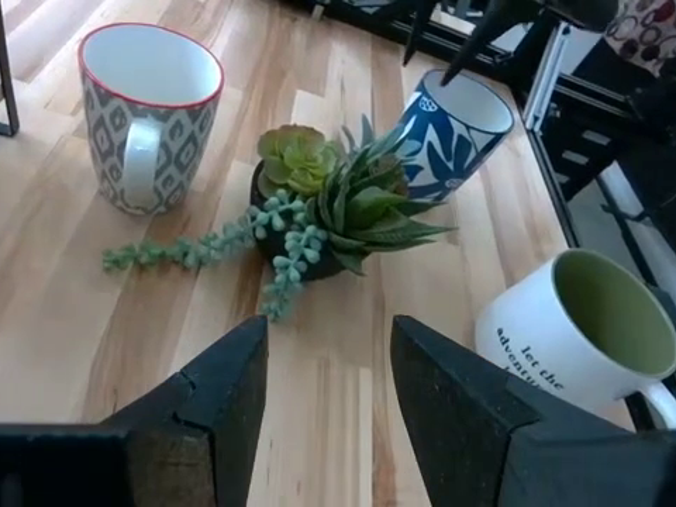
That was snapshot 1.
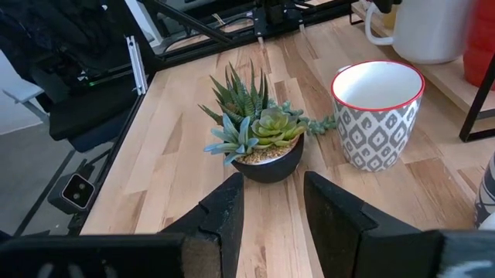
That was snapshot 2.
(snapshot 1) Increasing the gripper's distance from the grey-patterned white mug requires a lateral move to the right.
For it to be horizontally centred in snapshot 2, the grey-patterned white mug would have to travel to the left.
